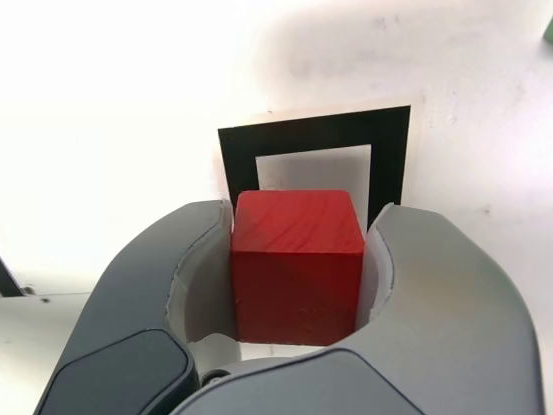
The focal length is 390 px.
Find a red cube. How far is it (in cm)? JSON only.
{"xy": [319, 294], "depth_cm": 11.3}
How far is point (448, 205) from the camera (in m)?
0.221
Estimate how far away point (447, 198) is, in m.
0.218
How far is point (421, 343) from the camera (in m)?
0.062
